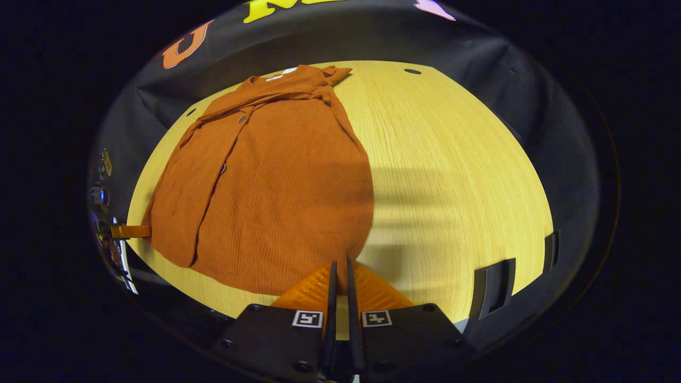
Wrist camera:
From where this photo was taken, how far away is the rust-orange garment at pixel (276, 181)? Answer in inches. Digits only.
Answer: 7.4
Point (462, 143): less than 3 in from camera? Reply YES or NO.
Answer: NO.
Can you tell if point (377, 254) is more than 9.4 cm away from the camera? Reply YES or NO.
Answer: YES.
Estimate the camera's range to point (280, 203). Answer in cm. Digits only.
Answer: 17.5
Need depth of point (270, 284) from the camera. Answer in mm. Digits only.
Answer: 132
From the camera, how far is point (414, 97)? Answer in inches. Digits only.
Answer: 10.5
